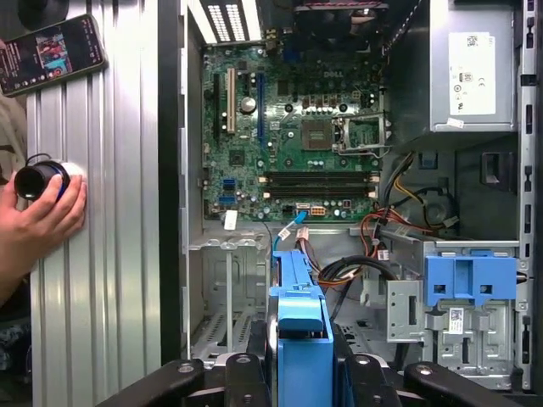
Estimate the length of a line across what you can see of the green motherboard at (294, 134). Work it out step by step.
Actual span ≈ 24.3 cm
Edge pixels: (203, 133), (382, 135)
Span in pixels = sqrt((382 - 203)^2 + (135 - 133)^2) = 179 px
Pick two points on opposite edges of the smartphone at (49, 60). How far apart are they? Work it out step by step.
Actual span ≈ 7.8 cm
Edge pixels: (39, 30), (56, 81)
Span in pixels = sqrt((56 - 39)^2 + (81 - 30)^2) = 54 px
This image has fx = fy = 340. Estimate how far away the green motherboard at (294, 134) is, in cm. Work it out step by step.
Distance from the camera = focal length * actual span / span in pixels = 340 * 24.3 / 179 = 46.2 cm
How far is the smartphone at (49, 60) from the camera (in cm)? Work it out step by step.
Distance from the camera = focal length * actual span / span in pixels = 340 * 7.8 / 54 = 49.1 cm
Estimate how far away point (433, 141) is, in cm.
36.7
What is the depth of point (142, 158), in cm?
49.1
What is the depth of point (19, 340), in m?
1.309
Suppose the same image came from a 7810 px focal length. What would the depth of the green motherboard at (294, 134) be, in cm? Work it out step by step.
Distance from the camera = focal length * actual span / span in pixels = 7810 * 24.3 / 179 = 1060.2 cm
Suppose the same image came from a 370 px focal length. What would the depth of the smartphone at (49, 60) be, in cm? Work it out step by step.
Distance from the camera = focal length * actual span / span in pixels = 370 * 7.8 / 54 = 53.4 cm
